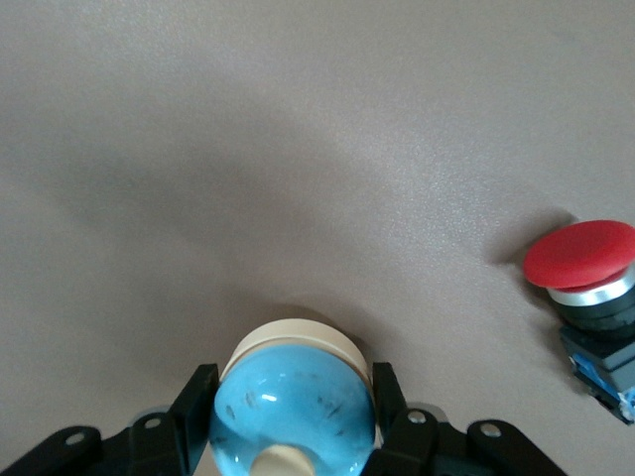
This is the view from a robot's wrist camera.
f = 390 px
[request] Estimate the depth separation of pixel (581, 43) relative to pixel (226, 411).
(A) 24 mm (B) 13 mm (C) 43 mm (D) 7 mm
[reply] (A) 24 mm
[request] what depth is pixel (461, 388) at
(A) 50 mm (B) 92 mm (C) 168 mm
[reply] (C) 168 mm
[request] Which is farther away in this picture, pixel (239, 168) or pixel (393, 406)?
(A) pixel (393, 406) (B) pixel (239, 168)
[reply] (B) pixel (239, 168)
[request] distance from camera to pixel (258, 393)?
(A) 75 mm (B) 307 mm (C) 192 mm (D) 120 mm
[reply] (D) 120 mm
[request] For my depth test, please say which of the light-blue bell at pixel (293, 407) and pixel (533, 150) is the farther object.
(A) the light-blue bell at pixel (293, 407) (B) pixel (533, 150)
[reply] (B) pixel (533, 150)
